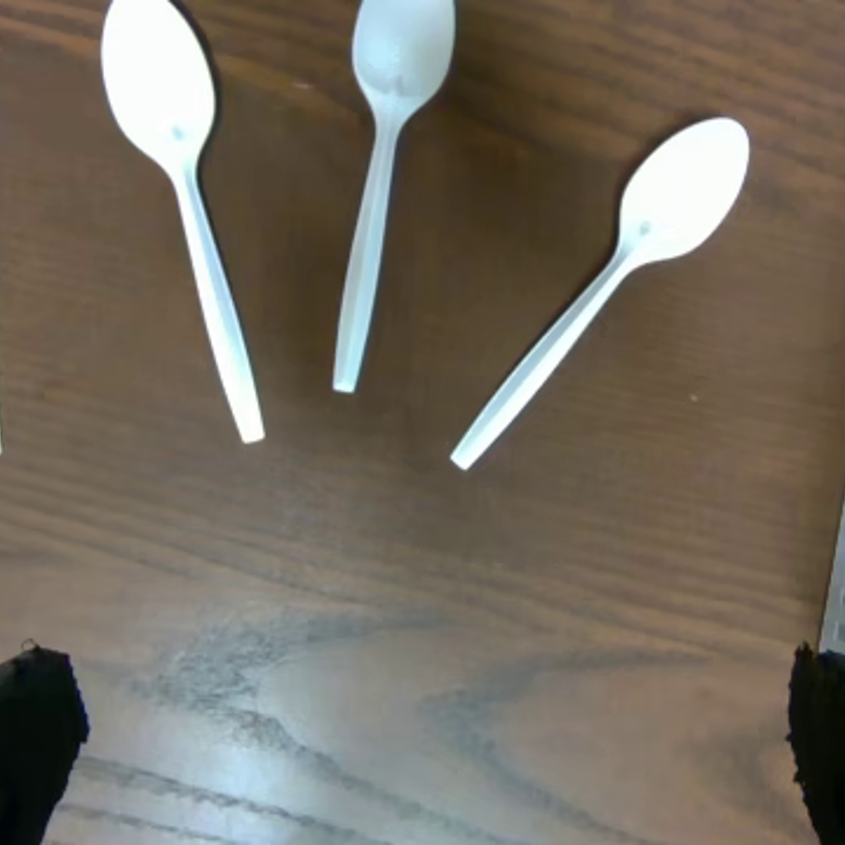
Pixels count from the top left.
- Shove the white plastic utensil near (407, 43) toward the spoon near (684, 188): does it go left or right in this picture?
(a) left
(b) right
- b
- Which side of the photo, top or bottom, should a crop start from so that the spoon near (684, 188) disappears before the white plastic utensil near (407, 43)?
(a) bottom
(b) top
- a
